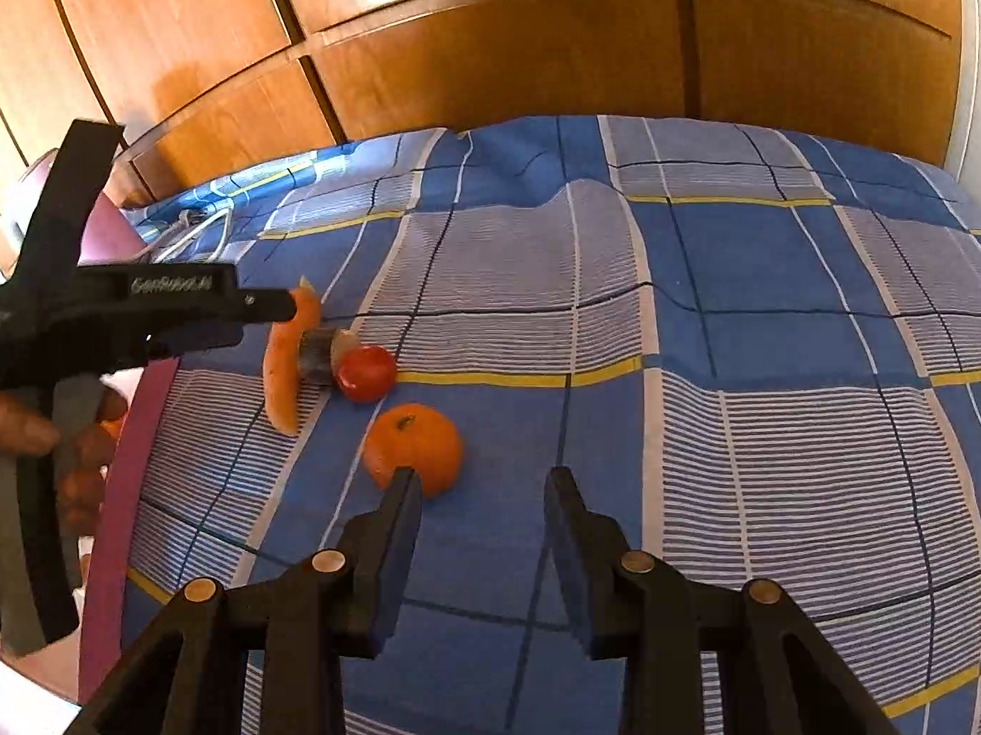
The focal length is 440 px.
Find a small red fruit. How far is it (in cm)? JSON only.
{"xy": [367, 370], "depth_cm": 21.1}
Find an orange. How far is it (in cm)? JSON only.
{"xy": [418, 438], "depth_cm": 16.3}
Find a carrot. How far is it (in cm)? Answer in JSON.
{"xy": [280, 361], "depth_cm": 23.1}
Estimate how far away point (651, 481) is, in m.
0.147
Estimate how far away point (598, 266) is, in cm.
23.3
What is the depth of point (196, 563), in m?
0.171
